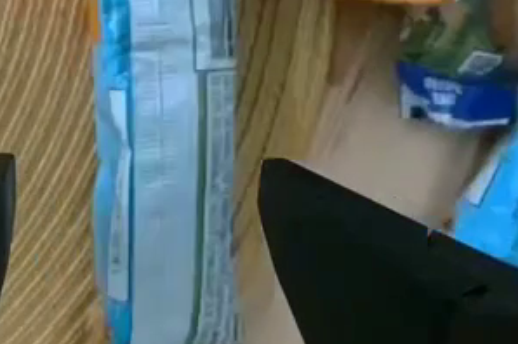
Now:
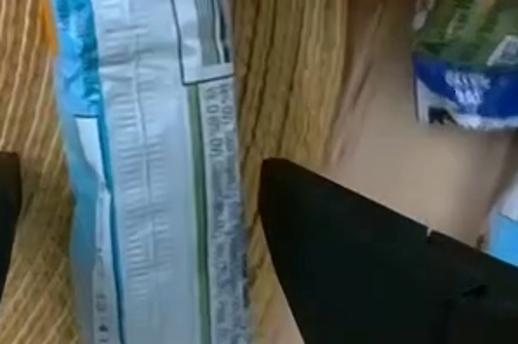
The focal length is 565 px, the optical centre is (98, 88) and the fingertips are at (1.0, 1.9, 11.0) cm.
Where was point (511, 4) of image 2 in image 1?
[479, 24]
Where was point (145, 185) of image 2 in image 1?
[158, 146]
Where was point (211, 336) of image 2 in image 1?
[202, 278]
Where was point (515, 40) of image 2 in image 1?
[481, 55]
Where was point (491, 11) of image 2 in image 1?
[462, 28]
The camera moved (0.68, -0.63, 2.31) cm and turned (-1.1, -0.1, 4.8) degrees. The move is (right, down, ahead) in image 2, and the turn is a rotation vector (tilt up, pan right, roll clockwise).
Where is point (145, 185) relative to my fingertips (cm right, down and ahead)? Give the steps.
Match in image 1: (158, 146)
Lens distortion: small
With the camera's turn undone = (158, 146) rotated by (1.1, 0.1, -4.8) degrees = (163, 130)
Disparity in y = 130 - 185 = -55 px
Pixels from centre = 130 - 88 = 42 px
Depth = (focal length × move down - pixels from centre × move ahead) / disparity = (565 × (-0.63) - 42 × 2.31) / (-55) = (-355.95 - 97.02) / (-55) = -452.97 / (-55) = 8.2 cm
Right of the camera = (x - centre x) × depth / focal length = (145 - 98) × 8.2 / 565 = 0.7 cm
Down from the camera = (y - centre y) × depth / focal length = (185 - 88) × 8.2 / 565 = 1.4 cm
Offset = (right, down, depth) - fingertips = (0.7, 1.4, 8.2) - (1.0, 1.9, 11.0) = (-0.3, -0.5, -2.8) cm
Is that point where the fingertips would close? maybe
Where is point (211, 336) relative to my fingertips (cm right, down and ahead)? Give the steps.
Match in image 1: (202, 278)
Lens distortion: small
With the camera's turn undone = (202, 278) rotated by (1.1, 0.1, -4.8) degrees = (217, 257)
Disparity in y = 257 - 336 = -79 px
Pixels from centre = 257 - 88 = 169 px
Depth = (focal length × move down - pixels from centre × move ahead) / disparity = (565 × (-0.63) - 169 × 2.31) / (-79) = (-355.95 - 390.39) / (-79) = -746.34 / (-79) = 9.4 cm
Right of the camera = (x - centre x) × depth / focal length = (211 - 98) × 9.4 / 565 = 1.9 cm
Down from the camera = (y - centre y) × depth / focal length = (336 - 88) × 9.4 / 565 = 4.1 cm
Offset = (right, down, depth) - fingertips = (1.9, 4.1, 9.4) - (1.0, 1.9, 11.0) = (0.9, 2.2, -1.6) cm
Is that point where the fingertips would close? maybe
